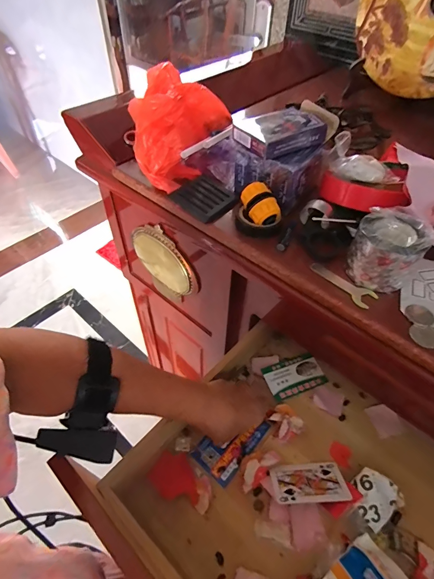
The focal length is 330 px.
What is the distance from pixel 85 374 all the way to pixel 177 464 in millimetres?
199

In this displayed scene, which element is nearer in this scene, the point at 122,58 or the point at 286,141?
the point at 286,141

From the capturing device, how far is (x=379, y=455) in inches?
17.64

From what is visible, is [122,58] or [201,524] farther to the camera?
[122,58]

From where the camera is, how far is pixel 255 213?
350 millimetres

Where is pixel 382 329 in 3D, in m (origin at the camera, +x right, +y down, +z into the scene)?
(0.145, 0.035, 0.290)

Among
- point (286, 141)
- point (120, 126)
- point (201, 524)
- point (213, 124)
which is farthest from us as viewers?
point (120, 126)

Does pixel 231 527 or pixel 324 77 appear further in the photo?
pixel 324 77

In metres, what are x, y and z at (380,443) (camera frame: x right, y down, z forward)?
(0.223, 0.210, 0.453)

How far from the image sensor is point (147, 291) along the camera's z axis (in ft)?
2.431

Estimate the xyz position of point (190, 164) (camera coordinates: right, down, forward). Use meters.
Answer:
(-0.036, -0.171, 0.454)

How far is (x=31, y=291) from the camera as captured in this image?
167.8cm

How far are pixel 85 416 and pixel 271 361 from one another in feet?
0.947

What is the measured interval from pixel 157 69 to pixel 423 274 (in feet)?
1.275

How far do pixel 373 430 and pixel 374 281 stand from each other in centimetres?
26.3

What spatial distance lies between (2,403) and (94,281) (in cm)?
154.8

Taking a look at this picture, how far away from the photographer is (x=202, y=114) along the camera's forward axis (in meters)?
0.434

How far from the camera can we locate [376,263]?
0.296m

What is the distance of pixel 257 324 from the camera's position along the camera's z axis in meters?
0.484

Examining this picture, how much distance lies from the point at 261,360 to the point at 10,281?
1644mm

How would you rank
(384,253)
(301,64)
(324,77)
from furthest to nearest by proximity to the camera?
(301,64) > (324,77) > (384,253)

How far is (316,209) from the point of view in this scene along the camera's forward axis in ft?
1.174

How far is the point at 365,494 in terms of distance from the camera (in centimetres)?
37.6
